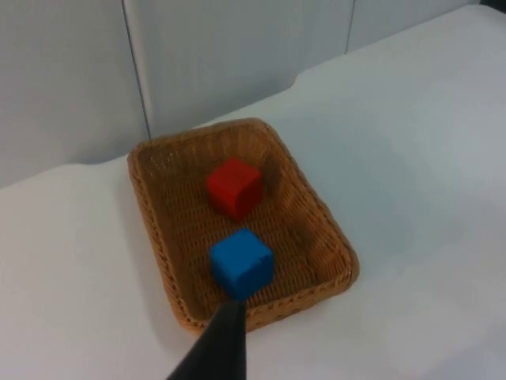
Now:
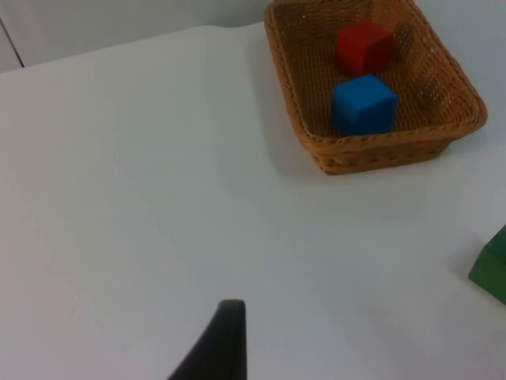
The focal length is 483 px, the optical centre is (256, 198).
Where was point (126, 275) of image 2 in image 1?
out of view
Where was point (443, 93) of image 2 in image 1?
[316, 235]
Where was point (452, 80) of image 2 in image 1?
[322, 224]
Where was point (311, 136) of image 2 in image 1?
[192, 321]
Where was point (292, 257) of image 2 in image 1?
out of view
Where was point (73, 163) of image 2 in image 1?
out of view
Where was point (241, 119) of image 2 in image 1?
[116, 281]
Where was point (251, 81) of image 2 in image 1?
[124, 230]
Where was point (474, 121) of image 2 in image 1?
[348, 275]
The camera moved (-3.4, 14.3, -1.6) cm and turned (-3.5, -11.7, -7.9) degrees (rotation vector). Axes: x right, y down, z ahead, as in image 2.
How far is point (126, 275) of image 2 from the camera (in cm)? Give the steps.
Same point in image 1: out of view, so can't triangulate
Depth by eye ≈ 46.0 cm
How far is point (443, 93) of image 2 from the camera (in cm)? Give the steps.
Same point in image 1: (316, 235)
Lens distortion: small
With the camera's turn undone = (316, 235) rotated by (3.5, 11.7, 7.9) degrees = (416, 222)
Disparity in y = 222 − 93 = 129 px
Pixels from centre = 222 − 198 = 24 px
Depth = (focal length × move down − pixels from centre × move ahead) ÷ disparity = (483 × 14.3 − 24 × (-1.6)) ÷ 129 = (6906.9 − (-38.4)) ÷ 129 = 6945.3 ÷ 129 = 53.8 cm
